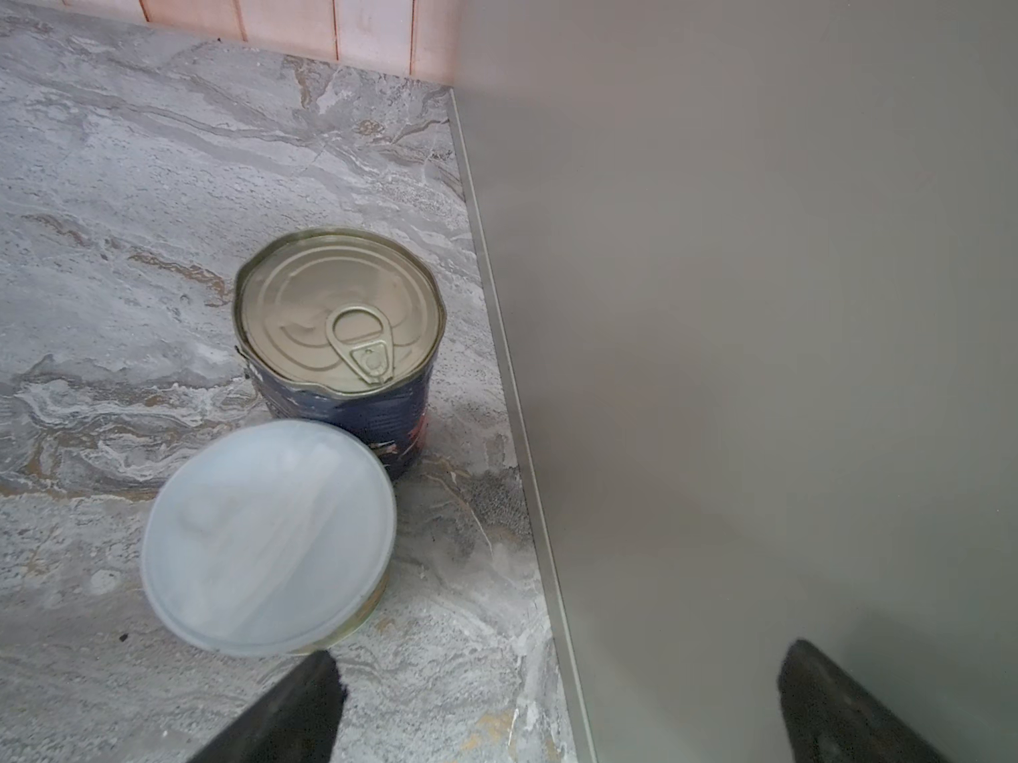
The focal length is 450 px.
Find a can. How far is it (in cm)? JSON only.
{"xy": [338, 299], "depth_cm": 17.5}
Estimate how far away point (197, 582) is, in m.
0.14
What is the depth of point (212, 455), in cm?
15.8
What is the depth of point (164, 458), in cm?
22.6
